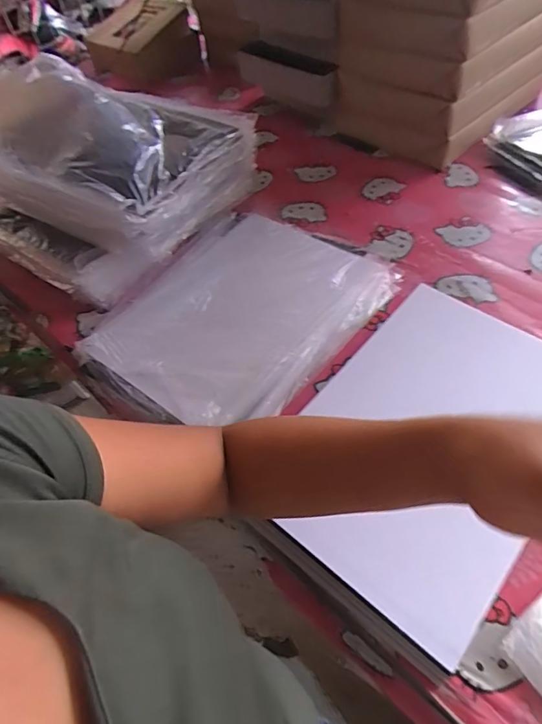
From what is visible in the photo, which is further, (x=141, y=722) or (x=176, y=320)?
(x=176, y=320)

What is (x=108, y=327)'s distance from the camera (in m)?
0.680

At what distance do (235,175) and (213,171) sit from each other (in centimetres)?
4.9

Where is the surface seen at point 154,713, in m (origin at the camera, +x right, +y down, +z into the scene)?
(-0.046, 0.140, 0.188)

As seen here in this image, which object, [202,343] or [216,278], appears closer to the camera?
[202,343]

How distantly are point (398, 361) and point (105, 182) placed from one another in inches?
18.81

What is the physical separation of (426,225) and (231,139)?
35.9cm

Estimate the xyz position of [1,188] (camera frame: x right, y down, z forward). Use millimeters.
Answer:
(-457, -293, 797)

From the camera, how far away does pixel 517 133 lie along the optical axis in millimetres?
900

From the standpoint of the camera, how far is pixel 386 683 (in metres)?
0.467

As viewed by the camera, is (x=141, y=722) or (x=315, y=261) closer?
(x=141, y=722)

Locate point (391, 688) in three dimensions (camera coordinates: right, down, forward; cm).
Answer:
(11.9, 32.1, 46.3)

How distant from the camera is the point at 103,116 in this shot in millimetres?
752

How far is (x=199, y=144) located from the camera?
77.2 centimetres

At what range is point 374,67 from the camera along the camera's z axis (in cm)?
90.2

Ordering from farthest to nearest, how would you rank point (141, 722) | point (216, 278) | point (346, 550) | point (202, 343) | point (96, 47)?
point (96, 47) > point (216, 278) > point (202, 343) > point (346, 550) > point (141, 722)

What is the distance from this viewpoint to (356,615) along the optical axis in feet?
1.463

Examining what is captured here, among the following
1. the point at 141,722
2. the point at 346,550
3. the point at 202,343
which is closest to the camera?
the point at 141,722

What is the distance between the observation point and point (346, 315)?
0.662 m

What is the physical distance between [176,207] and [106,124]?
18.7 centimetres

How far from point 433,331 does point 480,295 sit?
16.9 centimetres

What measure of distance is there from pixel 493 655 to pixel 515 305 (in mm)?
462

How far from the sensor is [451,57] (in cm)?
77.2
